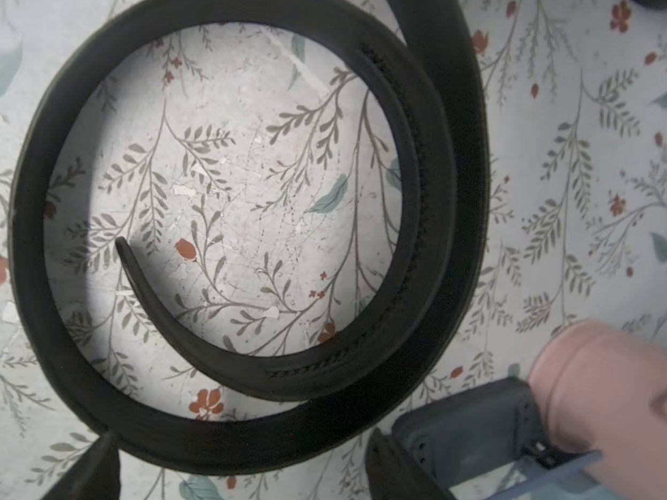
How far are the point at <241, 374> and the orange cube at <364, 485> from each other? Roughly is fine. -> Not in frame
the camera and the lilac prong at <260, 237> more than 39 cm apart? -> Not visible
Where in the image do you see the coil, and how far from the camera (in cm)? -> <447, 185>, 19 cm
